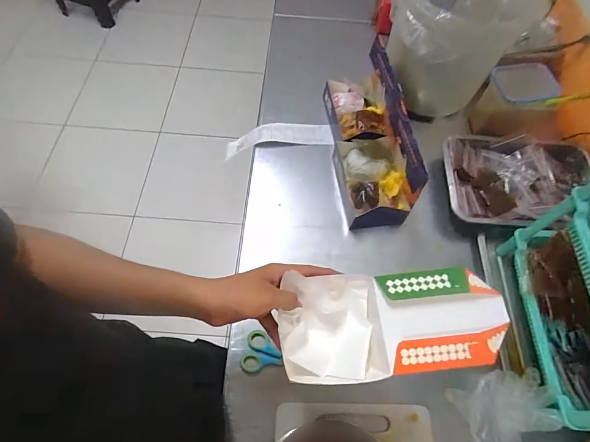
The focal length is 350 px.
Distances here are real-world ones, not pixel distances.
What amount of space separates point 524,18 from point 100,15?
2609 mm

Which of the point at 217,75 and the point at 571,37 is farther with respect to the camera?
the point at 217,75

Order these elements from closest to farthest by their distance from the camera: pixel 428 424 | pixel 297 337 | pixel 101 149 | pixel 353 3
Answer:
pixel 297 337
pixel 428 424
pixel 353 3
pixel 101 149

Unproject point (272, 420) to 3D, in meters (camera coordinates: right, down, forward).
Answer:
(-0.034, 0.300, 0.518)

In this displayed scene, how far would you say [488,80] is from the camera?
712 millimetres

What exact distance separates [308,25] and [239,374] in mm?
918

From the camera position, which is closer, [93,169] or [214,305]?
[214,305]

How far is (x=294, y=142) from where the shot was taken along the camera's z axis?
76.7cm

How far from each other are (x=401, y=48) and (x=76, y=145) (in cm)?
194.6

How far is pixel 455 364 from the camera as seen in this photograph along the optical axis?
36.7 centimetres

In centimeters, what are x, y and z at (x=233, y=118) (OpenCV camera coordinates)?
(-41.8, -69.2, 234.2)

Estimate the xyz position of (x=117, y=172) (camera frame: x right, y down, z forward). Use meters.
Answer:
(-1.069, -0.294, 2.079)

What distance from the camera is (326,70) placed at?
1.047 meters

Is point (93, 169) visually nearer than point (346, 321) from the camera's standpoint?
No

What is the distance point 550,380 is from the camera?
1.591 feet

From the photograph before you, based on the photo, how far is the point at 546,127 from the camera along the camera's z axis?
0.745m

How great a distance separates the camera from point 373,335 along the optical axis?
0.422 m

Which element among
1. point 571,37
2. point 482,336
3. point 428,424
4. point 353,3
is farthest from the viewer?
point 353,3

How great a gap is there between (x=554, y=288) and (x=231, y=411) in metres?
0.548

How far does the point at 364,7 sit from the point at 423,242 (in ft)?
2.367

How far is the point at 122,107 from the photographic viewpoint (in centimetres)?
214.0

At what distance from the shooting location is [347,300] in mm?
428

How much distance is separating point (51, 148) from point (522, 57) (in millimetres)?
2276
